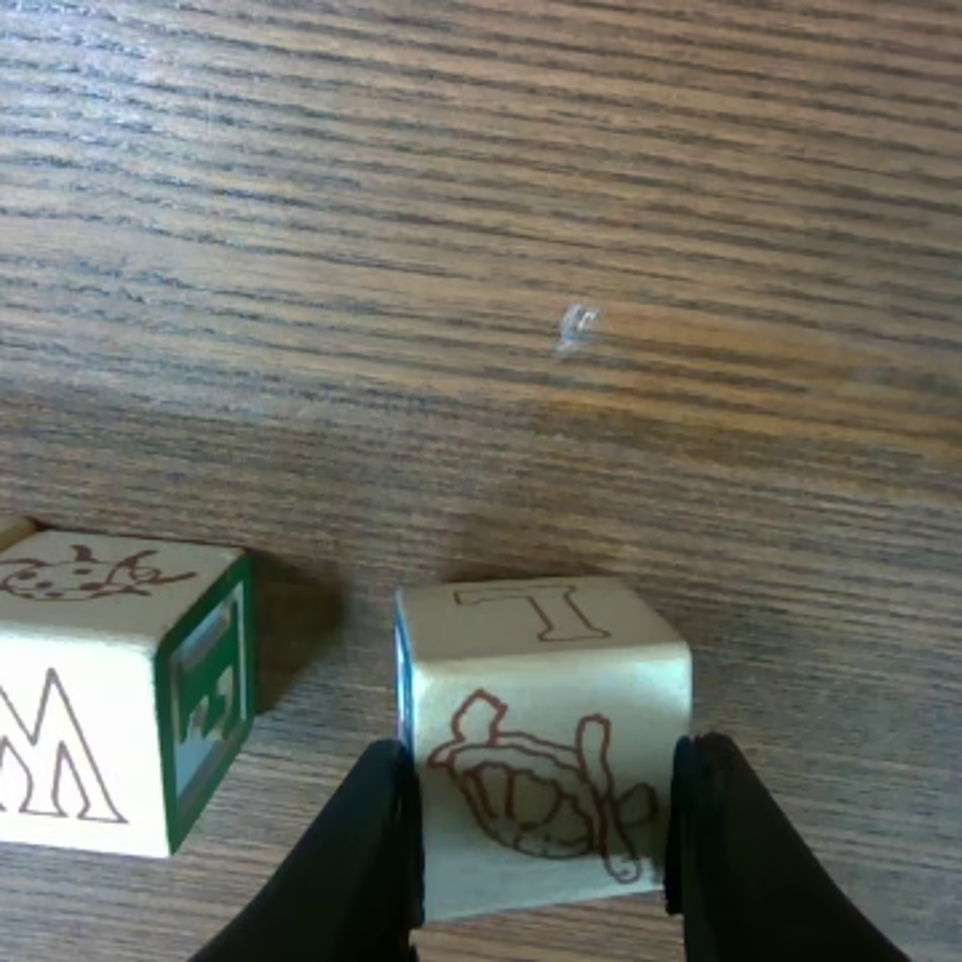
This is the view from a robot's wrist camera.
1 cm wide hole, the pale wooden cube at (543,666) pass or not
no
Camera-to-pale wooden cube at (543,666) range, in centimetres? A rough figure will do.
about 9 cm
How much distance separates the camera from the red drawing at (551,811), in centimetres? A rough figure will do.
about 9 cm
